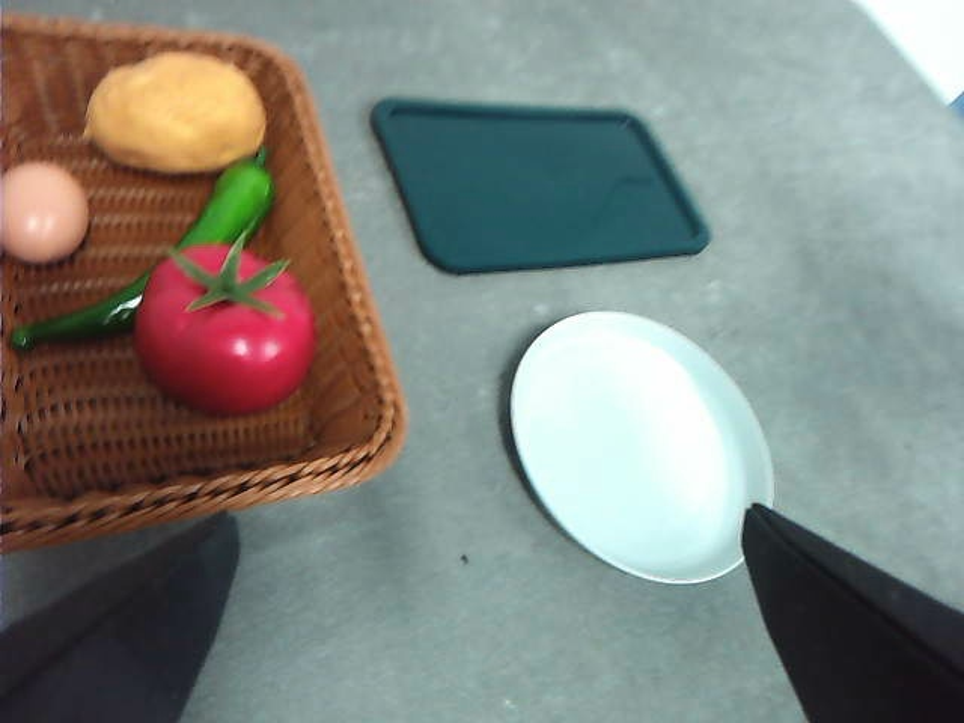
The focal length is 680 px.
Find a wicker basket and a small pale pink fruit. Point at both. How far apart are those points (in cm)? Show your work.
Wicker basket: at (353, 347), depth ≈ 35.3 cm
Small pale pink fruit: at (41, 211), depth ≈ 33.5 cm
Gap across the image ≈ 16.2 cm
Depth gap = 35.3 - 33.5 = 1.8 cm
Distance = √(gap across the image² + depth gap²) = √(16.2² + 1.8²) = 16.3 cm
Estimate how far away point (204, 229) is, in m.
0.369
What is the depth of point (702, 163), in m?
0.657
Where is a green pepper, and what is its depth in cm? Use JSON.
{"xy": [226, 211], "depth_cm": 37.8}
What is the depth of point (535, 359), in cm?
44.7
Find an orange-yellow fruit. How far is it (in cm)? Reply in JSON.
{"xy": [176, 112], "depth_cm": 37.1}
